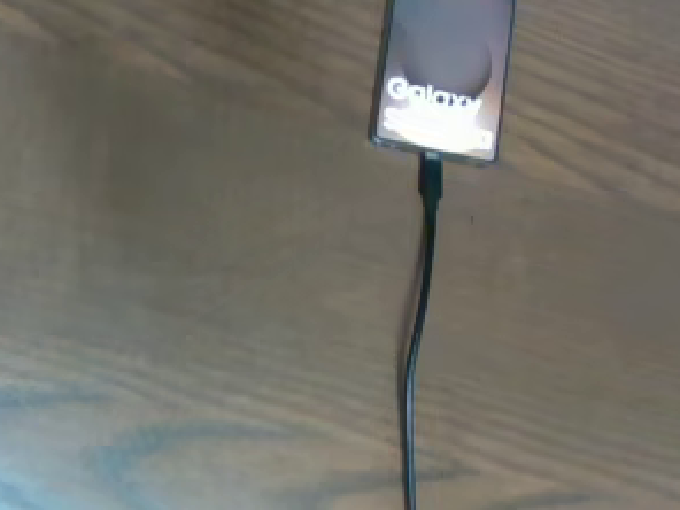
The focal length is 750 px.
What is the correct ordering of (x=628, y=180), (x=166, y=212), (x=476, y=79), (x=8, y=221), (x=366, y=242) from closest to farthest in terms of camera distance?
(x=8, y=221) < (x=166, y=212) < (x=366, y=242) < (x=476, y=79) < (x=628, y=180)

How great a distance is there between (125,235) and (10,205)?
63 millimetres

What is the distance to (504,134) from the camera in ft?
1.578

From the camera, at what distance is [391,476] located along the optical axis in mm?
427

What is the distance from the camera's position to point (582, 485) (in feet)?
1.538

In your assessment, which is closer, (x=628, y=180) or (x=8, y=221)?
(x=8, y=221)

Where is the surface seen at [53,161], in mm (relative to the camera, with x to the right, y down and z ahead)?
(-153, -51, 383)

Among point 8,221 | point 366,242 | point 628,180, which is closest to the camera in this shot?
point 8,221

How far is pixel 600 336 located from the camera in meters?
0.486

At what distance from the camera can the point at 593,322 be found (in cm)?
48.6

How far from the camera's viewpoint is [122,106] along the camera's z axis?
0.401 m

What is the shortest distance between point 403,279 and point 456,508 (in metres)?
0.135

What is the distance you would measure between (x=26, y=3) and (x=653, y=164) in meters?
0.390

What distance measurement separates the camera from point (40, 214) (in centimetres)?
37.7

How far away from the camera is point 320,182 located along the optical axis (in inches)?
17.14

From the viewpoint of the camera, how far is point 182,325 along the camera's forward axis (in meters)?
0.396

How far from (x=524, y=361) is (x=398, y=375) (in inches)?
3.16

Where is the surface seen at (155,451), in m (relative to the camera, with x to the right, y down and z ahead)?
(-0.098, 0.104, 0.382)

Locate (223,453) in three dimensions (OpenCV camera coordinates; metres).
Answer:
(-0.063, 0.108, 0.395)

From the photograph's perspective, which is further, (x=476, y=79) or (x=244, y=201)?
(x=476, y=79)

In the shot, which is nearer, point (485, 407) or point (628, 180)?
point (485, 407)

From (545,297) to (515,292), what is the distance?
2.0 cm

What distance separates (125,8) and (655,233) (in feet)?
1.145
